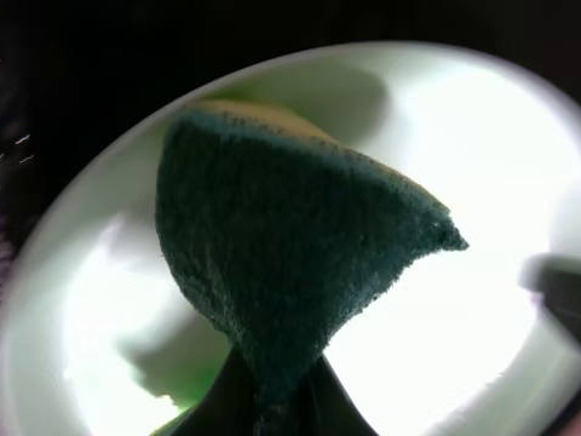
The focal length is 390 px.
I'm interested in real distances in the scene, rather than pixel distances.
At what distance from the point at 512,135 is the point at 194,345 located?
0.15 meters

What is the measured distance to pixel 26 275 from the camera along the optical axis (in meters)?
0.12

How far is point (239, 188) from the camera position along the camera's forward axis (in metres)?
0.08

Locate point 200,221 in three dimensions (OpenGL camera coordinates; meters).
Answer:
(-0.021, -0.001, -0.090)

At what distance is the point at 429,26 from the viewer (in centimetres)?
13.2

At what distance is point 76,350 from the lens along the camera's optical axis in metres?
0.13

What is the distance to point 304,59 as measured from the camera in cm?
11.6

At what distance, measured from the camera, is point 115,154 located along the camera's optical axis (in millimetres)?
111

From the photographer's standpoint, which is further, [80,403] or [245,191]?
[80,403]

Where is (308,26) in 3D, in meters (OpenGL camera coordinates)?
(0.005, 0.058, -0.118)

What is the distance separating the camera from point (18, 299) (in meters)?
0.12

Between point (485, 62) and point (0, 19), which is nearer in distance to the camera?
point (0, 19)

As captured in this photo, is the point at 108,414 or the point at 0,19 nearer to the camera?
the point at 0,19

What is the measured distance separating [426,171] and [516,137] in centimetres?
4.9

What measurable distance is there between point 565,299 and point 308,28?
0.414 ft

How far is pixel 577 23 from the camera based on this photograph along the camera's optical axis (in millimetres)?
154

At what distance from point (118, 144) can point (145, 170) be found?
0.01 meters
